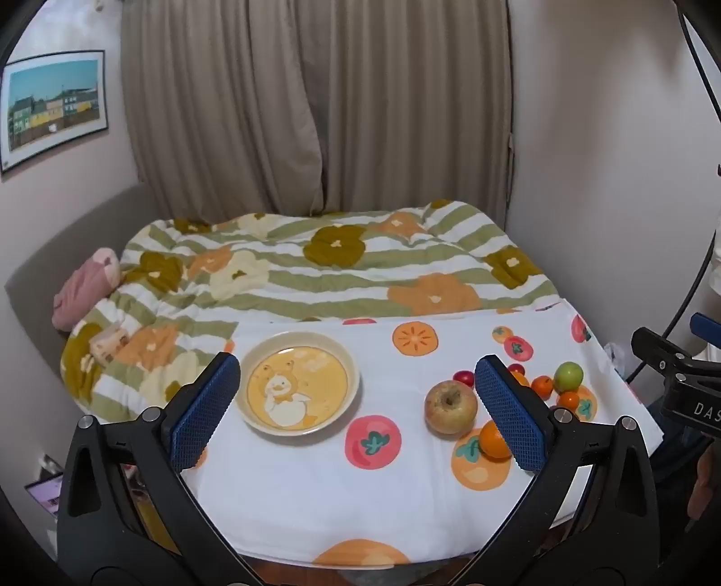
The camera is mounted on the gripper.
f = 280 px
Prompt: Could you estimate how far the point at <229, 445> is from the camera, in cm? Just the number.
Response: 31

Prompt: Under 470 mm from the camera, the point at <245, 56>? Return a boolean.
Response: False

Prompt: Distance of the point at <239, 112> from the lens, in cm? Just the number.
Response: 112

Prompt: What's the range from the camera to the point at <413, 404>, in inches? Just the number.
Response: 15

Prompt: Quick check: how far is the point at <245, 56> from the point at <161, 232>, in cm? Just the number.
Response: 96

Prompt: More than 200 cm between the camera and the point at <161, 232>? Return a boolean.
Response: False

